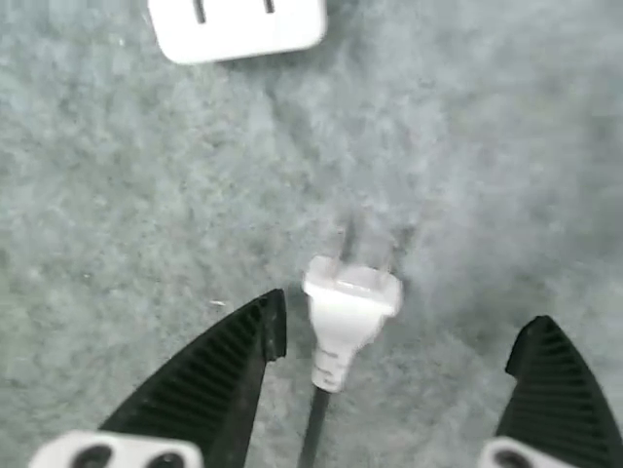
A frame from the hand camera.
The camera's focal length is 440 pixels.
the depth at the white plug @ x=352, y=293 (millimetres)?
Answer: Maybe 121 millimetres.
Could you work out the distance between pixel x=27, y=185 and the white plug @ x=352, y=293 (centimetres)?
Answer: About 8.9 centimetres, straight-line.
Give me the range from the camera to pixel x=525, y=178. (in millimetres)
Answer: 109 millimetres, roughly.
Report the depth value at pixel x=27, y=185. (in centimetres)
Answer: 11.2 centimetres from the camera.
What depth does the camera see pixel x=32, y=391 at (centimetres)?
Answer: Roughly 14.1 centimetres from the viewpoint.
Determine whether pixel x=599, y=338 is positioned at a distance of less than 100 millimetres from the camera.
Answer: No.
